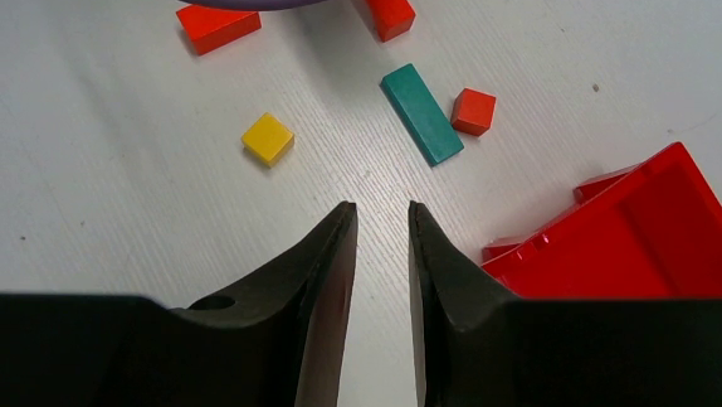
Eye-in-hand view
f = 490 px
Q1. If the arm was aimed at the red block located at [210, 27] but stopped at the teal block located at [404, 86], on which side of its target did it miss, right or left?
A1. right

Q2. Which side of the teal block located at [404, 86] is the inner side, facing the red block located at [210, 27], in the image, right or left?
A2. left

